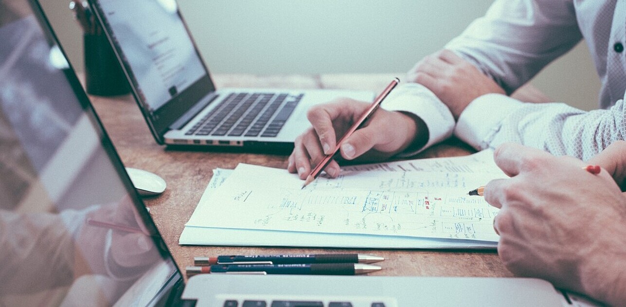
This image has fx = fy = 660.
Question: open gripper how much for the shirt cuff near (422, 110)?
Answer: 3.2 inches.

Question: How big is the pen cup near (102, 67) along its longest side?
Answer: 3.8 inches.

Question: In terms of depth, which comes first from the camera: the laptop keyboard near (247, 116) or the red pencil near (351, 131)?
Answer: The red pencil.

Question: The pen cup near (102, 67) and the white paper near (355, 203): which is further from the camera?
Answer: The pen cup.

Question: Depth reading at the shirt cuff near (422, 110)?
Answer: 29.7 inches.

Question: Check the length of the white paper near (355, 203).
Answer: 10.5 inches.

